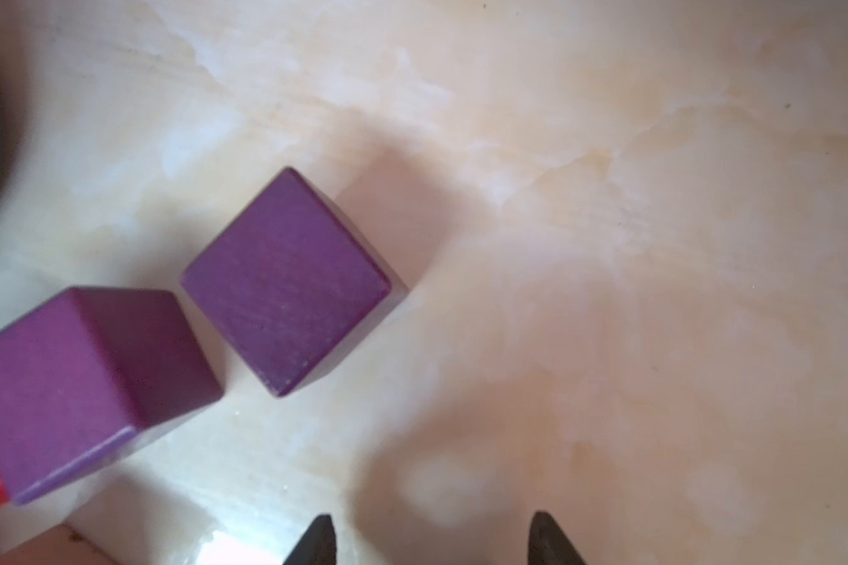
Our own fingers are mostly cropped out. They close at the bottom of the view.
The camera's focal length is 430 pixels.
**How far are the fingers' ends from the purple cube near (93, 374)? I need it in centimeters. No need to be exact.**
Roughly 7 cm.

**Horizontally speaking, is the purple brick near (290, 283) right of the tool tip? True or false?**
False.

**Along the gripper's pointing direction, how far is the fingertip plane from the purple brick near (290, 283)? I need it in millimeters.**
Roughly 8 mm.

